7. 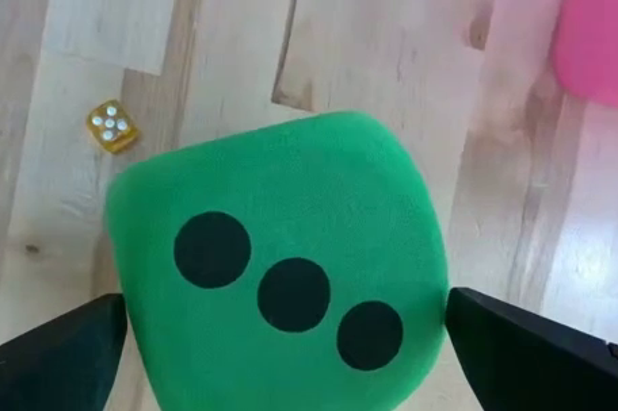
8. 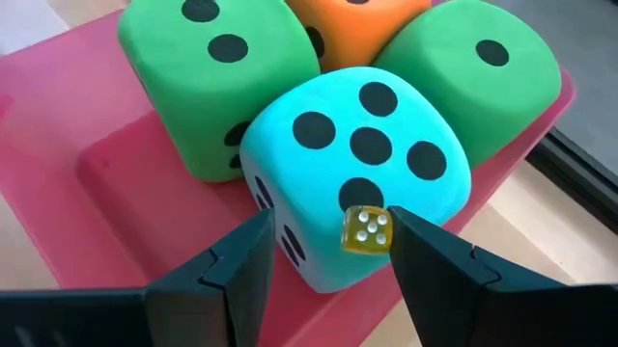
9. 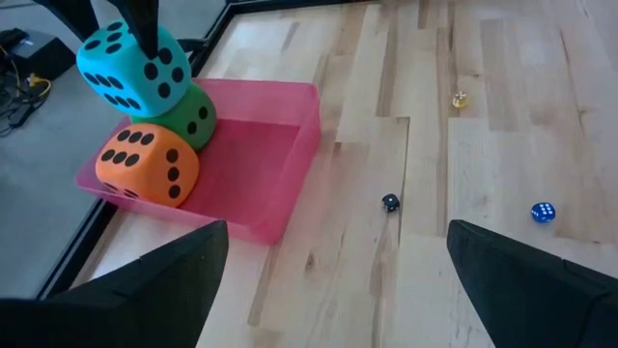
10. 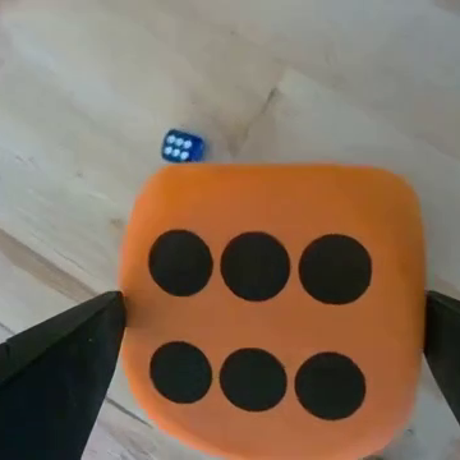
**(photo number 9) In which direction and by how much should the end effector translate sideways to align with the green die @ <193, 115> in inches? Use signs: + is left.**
6.4

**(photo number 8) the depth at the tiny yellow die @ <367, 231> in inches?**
3.9

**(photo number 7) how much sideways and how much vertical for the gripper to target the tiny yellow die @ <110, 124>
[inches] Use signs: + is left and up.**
2.4, 1.5

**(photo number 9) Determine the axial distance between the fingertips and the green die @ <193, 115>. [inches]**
12.1

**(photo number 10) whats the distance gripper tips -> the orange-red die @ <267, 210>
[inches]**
1.0

